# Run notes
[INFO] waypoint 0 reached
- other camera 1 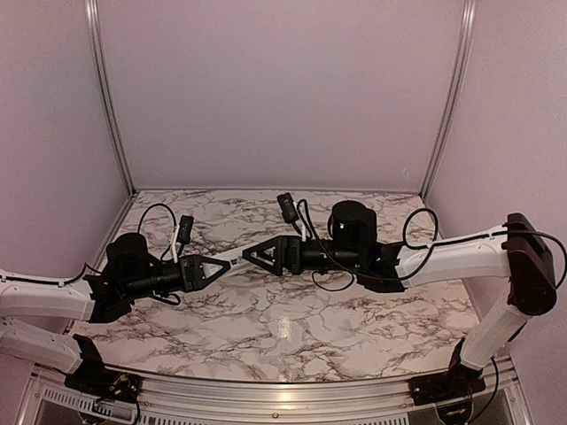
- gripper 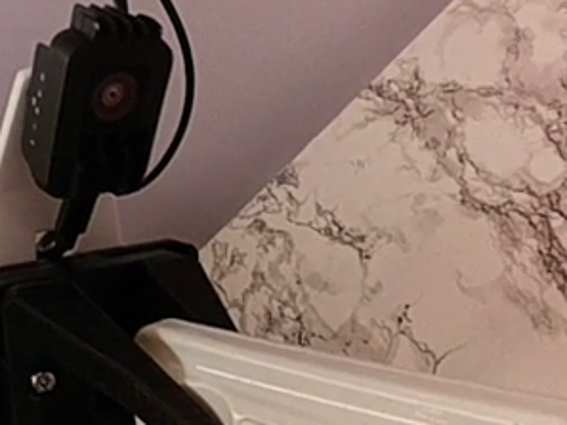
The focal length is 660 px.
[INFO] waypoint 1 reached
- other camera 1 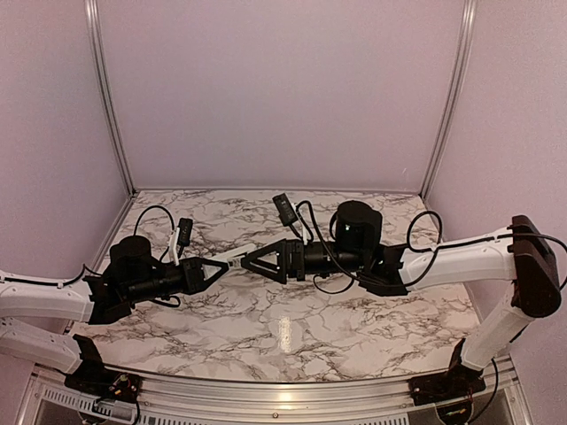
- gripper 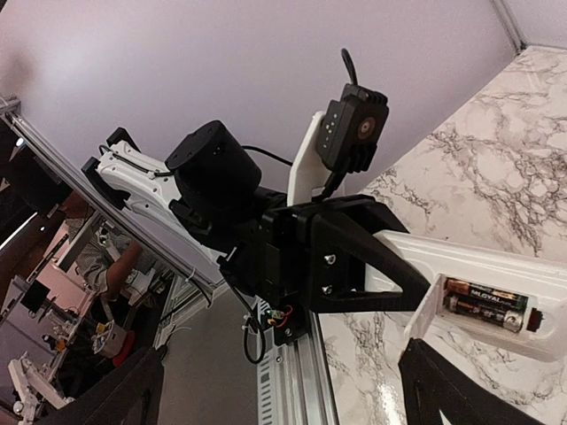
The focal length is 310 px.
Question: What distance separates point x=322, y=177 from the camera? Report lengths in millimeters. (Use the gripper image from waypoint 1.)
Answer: 203 mm

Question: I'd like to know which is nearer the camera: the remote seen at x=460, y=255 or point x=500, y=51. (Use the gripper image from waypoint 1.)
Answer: The remote seen at x=460, y=255

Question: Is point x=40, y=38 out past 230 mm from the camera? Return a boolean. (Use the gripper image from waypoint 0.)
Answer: True

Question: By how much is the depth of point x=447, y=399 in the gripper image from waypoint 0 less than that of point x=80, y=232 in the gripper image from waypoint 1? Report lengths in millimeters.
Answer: 710 mm

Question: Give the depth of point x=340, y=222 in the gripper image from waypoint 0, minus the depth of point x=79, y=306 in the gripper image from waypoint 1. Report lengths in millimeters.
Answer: -2584 mm

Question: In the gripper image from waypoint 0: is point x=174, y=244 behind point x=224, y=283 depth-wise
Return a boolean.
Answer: False

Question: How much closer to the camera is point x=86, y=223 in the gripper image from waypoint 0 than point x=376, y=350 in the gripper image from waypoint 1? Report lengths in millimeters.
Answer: 133 mm

